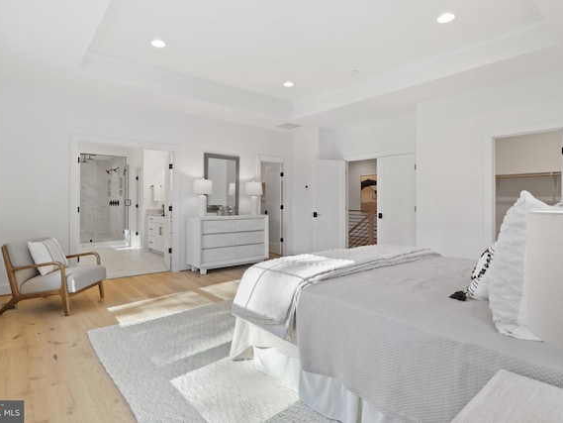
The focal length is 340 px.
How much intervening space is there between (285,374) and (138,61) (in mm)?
3800

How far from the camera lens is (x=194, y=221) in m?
5.21

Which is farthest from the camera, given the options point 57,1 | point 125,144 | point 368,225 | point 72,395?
point 368,225

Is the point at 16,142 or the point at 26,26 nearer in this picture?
the point at 26,26

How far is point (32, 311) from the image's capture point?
3327 millimetres

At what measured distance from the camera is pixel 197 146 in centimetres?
556

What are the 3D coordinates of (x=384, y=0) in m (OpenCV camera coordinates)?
(0.84, -1.73, 2.85)

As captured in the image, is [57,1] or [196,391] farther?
[57,1]

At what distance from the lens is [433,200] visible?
481 centimetres

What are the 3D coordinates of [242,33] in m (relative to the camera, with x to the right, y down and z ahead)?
(-0.38, -1.75, 3.37)

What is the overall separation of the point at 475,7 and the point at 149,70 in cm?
351

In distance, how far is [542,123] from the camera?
12.8ft

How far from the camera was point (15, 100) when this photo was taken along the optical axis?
157 inches

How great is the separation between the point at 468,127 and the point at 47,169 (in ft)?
17.5

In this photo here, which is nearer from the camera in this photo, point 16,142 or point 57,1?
point 57,1

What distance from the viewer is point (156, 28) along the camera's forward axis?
3.26 m

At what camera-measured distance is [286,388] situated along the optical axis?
201 cm

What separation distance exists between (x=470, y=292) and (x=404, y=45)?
2.93 metres

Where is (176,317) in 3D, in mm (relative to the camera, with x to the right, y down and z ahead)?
(-988, 996, 3216)

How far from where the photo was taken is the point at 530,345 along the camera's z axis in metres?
1.17

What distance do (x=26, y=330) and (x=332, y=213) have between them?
4884 mm

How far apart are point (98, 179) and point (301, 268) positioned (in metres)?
9.21

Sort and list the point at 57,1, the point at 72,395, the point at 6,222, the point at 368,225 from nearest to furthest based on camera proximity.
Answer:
the point at 72,395 → the point at 57,1 → the point at 6,222 → the point at 368,225
